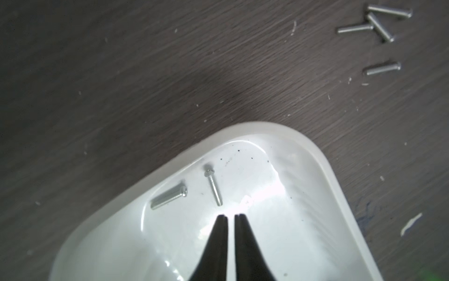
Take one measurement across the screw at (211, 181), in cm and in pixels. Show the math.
Actual size ~ 3.5 cm
Opposite edges: (208, 168), (218, 205)
Size in the image = sqrt((218 - 208)**2 + (205 - 168)**2) = 38 px
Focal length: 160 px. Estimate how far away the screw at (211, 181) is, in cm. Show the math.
Depth = focal length * actual size / size in the image = 160 * 3.5 / 38 = 14.7 cm
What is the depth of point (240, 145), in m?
0.142
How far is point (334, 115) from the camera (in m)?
0.153
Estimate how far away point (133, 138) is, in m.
0.133
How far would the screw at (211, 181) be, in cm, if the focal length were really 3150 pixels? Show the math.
Depth = focal length * actual size / size in the image = 3150 * 3.5 / 38 = 290.1 cm
